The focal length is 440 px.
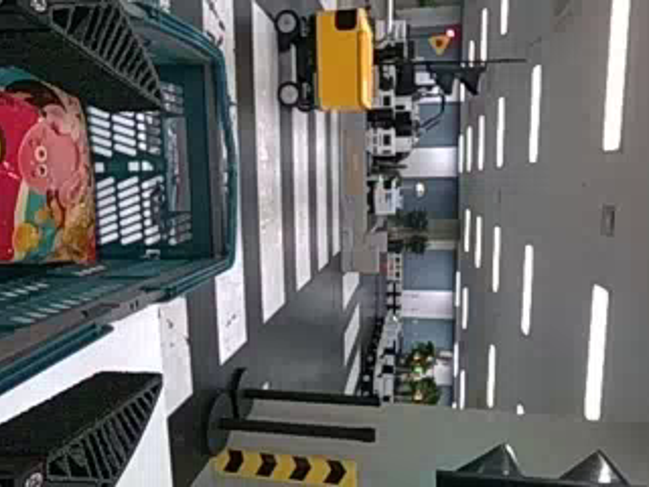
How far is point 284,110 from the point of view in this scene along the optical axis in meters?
3.668

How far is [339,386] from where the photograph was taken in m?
6.560

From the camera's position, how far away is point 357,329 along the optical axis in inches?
339.28

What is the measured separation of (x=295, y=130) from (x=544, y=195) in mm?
3378

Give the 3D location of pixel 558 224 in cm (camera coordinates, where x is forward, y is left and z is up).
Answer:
(484.8, -261.6, 21.5)

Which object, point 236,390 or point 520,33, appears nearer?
point 236,390

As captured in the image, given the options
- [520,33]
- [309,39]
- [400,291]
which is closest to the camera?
[309,39]

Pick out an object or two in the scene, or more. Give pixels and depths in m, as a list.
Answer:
- crate [195, 266]: 0.386 m

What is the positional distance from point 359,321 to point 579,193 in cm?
532.6

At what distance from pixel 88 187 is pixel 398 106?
957.9cm

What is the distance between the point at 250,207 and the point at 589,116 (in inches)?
131.33

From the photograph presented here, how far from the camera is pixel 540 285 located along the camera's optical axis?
5474 mm

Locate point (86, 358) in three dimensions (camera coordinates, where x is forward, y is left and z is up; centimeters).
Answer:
(45.3, 24.4, -11.8)

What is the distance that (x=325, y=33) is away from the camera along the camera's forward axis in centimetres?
330.2

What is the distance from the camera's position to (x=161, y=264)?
406mm

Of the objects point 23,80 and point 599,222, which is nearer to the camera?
point 23,80

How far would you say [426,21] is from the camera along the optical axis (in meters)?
12.821

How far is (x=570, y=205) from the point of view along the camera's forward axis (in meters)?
4.488
